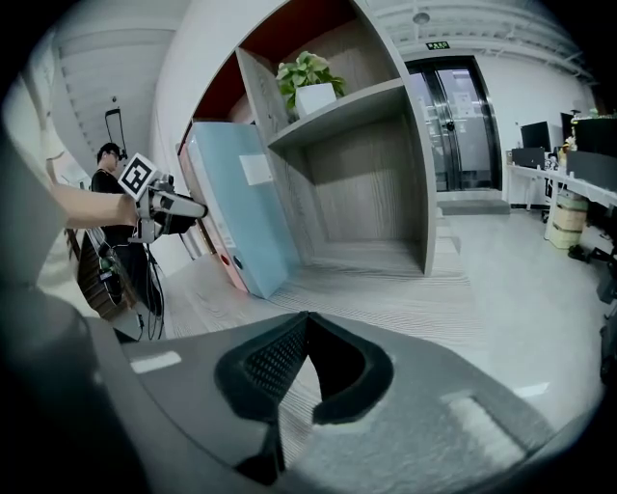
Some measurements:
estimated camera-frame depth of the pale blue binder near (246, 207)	23 centimetres
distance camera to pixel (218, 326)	21 centimetres
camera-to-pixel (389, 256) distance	27 centimetres
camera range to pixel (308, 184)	35 centimetres
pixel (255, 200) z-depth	24 centimetres
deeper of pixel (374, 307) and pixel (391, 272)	Pixel (391, 272)
